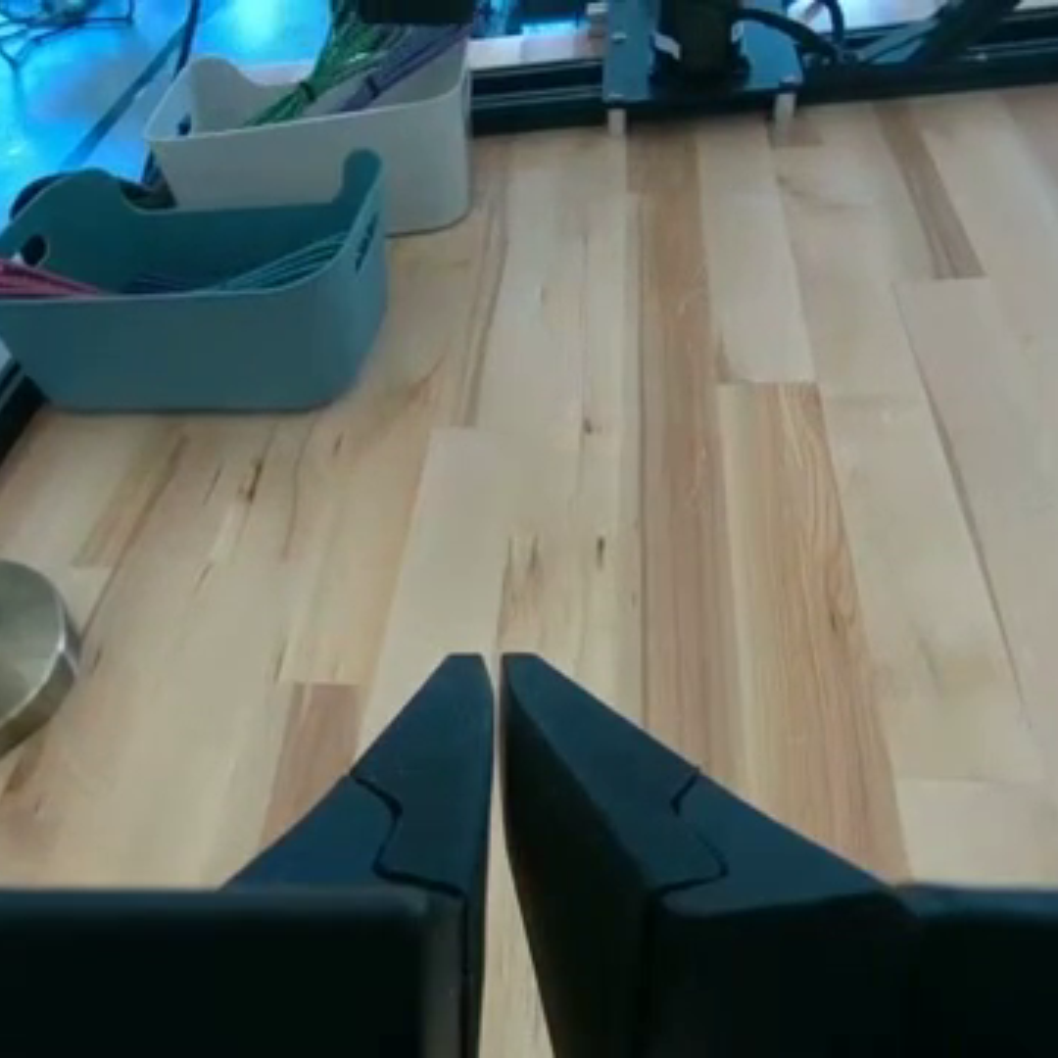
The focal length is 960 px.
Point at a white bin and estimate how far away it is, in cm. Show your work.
Pixel: (230, 166)
Edge pixels: (151, 150), (469, 139)
Size in the image = sqrt((469 - 151)^2 + (150 - 139)^2) = 318 px
Physical size ≈ 18.7 cm
Distance from the camera = focal length * physical size / size in the image = 960 * 18.7 / 318 = 56.5 cm
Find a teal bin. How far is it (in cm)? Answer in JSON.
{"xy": [198, 351], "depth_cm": 46.2}
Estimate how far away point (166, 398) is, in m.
0.494
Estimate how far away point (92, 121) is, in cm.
317.4
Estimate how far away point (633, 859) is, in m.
0.061
